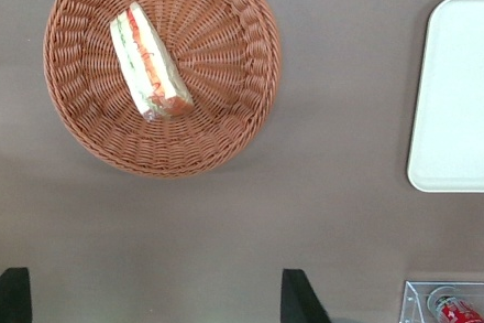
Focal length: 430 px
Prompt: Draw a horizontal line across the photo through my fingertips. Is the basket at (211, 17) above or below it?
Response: Above

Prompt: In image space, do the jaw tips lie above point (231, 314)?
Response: Yes

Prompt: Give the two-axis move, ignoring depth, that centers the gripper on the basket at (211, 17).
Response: Right: 1.6 in, then up: 5.5 in

